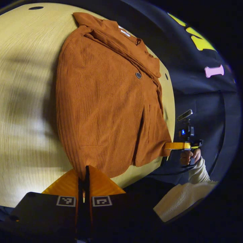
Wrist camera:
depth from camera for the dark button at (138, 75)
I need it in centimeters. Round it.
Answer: about 31 cm
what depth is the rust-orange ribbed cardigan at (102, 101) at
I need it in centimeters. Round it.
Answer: about 20 cm
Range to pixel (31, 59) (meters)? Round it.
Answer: about 0.10 m
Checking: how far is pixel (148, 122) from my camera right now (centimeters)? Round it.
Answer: about 35 cm
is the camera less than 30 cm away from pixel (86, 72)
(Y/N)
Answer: Y
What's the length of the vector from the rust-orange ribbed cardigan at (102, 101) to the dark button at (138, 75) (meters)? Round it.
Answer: about 0.18 m
